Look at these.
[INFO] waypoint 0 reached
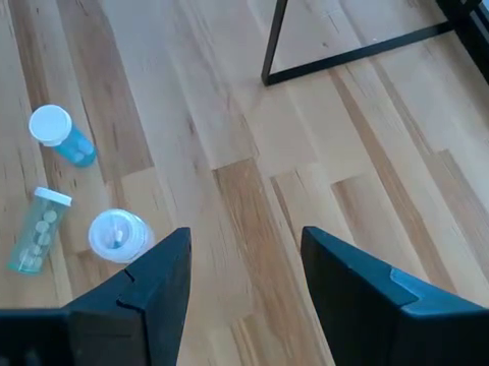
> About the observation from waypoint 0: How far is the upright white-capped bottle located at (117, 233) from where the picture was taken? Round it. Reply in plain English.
I'd estimate 8 in.
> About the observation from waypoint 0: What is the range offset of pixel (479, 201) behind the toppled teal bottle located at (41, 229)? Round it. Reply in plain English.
Approximately 2 in.
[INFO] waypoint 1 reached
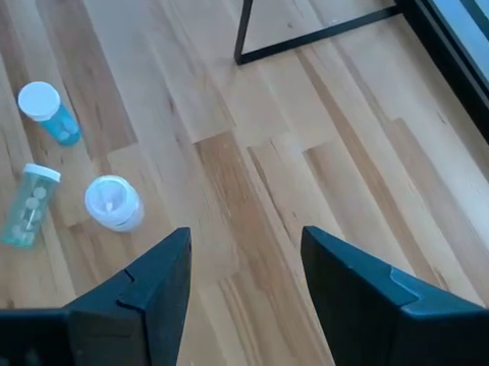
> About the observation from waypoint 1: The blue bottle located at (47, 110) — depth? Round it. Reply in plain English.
I'd say 9 in.
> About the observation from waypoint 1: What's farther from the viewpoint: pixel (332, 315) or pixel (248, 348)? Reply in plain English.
Pixel (248, 348), it's more distant.
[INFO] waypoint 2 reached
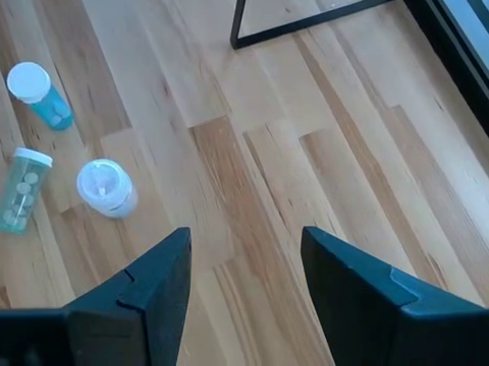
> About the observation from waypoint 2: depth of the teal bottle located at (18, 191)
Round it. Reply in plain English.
It's roughly 9 in from the lens.
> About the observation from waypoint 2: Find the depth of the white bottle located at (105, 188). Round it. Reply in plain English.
Looks like 8 in.
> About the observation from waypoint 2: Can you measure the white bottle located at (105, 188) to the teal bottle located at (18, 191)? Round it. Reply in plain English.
Estimated: 4 in.
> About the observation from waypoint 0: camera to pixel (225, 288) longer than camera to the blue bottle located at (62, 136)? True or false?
True
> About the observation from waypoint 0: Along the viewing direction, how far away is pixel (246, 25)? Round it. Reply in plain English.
13 in or so.
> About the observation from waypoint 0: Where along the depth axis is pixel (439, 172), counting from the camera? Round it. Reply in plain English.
I'd say 12 in.
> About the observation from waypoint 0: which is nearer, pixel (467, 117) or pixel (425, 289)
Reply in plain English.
Pixel (425, 289), I think.
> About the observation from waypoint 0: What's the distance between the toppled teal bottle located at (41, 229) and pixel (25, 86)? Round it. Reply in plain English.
My estimate is 5 in.
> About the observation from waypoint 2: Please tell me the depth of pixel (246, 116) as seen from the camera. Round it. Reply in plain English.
12 in from the camera.
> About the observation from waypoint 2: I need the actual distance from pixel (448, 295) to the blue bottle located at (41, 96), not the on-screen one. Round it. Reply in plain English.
roughly 10 in
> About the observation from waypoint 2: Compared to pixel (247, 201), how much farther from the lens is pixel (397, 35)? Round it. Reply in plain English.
Depth difference is 3 in.
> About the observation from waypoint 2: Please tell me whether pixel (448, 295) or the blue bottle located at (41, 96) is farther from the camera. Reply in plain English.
The blue bottle located at (41, 96) is further.
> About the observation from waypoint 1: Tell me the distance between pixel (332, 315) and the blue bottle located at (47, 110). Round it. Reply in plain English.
Roughly 9 in in a straight line.
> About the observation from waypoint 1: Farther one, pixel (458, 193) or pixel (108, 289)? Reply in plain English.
It's pixel (458, 193).
